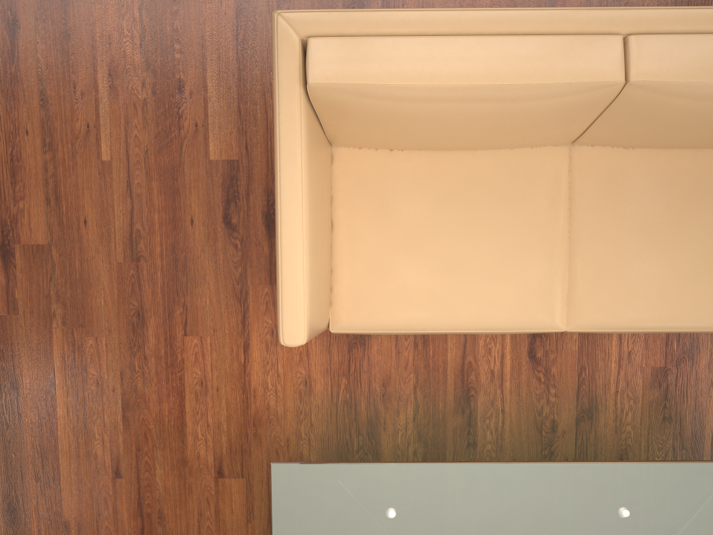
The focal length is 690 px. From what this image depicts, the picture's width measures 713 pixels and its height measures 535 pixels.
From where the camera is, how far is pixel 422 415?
8.61 feet

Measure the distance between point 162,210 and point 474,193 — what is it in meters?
1.17

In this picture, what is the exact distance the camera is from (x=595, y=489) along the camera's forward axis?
81.4 inches

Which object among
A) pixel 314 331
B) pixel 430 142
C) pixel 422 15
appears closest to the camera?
pixel 422 15

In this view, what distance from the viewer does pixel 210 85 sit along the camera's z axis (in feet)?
8.60

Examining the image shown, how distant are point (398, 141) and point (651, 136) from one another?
733mm

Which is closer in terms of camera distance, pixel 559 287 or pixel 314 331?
pixel 314 331

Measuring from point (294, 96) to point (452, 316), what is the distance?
0.84m

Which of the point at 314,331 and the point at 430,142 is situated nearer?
the point at 314,331

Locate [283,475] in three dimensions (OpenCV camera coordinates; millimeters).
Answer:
(-222, 634, 2061)

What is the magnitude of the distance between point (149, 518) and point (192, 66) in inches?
67.7

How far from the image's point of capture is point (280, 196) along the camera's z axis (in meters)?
1.83

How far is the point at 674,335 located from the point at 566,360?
0.42 meters

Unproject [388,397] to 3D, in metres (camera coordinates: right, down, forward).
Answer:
(0.12, 0.50, 2.62)

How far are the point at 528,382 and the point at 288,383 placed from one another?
0.92 m

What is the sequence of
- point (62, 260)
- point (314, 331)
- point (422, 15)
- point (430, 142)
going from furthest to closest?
1. point (62, 260)
2. point (430, 142)
3. point (314, 331)
4. point (422, 15)

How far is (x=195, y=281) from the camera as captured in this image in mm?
2619

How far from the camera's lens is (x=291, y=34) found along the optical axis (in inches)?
71.9

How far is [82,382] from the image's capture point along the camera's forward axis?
262 centimetres

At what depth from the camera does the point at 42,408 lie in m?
2.61

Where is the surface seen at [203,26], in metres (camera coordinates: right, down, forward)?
(-0.55, -0.87, 2.62)

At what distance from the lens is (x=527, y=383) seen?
2628mm

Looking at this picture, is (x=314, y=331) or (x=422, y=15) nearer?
(x=422, y=15)
